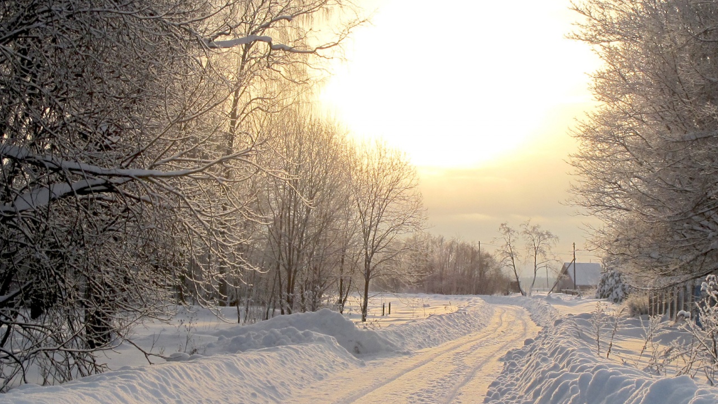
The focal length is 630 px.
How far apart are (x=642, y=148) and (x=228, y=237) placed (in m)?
12.2

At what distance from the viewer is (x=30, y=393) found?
669 cm

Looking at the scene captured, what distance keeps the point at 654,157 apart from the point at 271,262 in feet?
57.3

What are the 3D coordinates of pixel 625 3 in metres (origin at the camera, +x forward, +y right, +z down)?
(18.44, 8.03, -5.97)

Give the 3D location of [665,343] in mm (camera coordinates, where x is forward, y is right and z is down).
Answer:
(16220, 8099, 3747)

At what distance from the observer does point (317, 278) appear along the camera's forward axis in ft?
97.5

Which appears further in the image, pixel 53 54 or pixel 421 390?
pixel 421 390

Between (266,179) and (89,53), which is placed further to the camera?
(266,179)

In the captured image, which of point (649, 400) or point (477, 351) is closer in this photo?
point (649, 400)

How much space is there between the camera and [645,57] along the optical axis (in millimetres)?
16821

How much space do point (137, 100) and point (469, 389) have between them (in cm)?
687

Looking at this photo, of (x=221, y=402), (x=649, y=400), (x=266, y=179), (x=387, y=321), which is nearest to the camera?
(x=649, y=400)

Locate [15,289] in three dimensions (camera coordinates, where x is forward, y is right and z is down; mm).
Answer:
(8589, -4442, 1136)

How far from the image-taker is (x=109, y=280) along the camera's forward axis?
8499 millimetres

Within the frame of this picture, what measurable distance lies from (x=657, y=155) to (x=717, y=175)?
2162mm

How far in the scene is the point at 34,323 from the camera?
26.4 ft

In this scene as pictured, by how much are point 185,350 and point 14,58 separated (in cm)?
944

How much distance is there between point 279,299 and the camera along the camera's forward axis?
2757cm

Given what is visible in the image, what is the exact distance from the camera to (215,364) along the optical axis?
999 cm

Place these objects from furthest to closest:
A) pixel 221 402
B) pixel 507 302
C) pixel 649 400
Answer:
pixel 507 302
pixel 221 402
pixel 649 400

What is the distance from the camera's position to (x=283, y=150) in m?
24.5

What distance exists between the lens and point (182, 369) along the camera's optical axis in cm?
915

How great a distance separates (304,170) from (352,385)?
16039mm
